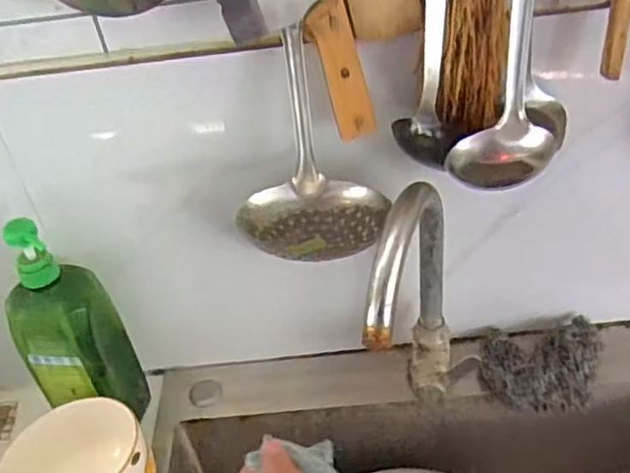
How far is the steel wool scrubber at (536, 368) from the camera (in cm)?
73.5
